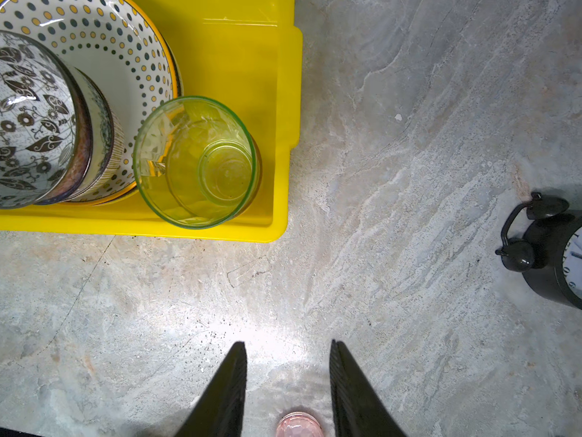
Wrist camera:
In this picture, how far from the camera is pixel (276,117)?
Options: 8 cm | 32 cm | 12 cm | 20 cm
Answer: 20 cm
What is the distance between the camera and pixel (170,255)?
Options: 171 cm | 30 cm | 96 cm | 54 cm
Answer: 30 cm
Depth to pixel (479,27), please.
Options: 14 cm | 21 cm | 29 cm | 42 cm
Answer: 29 cm
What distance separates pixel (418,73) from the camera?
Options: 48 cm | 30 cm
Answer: 30 cm
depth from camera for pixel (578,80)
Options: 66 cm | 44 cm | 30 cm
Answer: 30 cm
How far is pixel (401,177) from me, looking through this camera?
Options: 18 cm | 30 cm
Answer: 30 cm
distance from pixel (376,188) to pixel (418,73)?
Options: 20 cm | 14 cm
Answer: 14 cm
